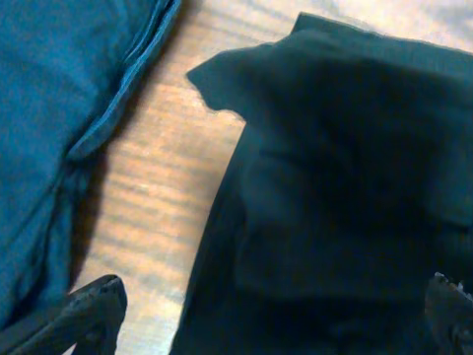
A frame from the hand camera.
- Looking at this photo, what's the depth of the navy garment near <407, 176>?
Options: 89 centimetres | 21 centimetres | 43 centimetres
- 21 centimetres
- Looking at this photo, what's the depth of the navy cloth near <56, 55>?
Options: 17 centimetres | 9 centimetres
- 17 centimetres
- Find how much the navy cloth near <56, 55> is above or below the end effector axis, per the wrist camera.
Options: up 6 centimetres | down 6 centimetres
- up 6 centimetres
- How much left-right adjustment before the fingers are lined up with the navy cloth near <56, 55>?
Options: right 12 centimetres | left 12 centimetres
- left 12 centimetres
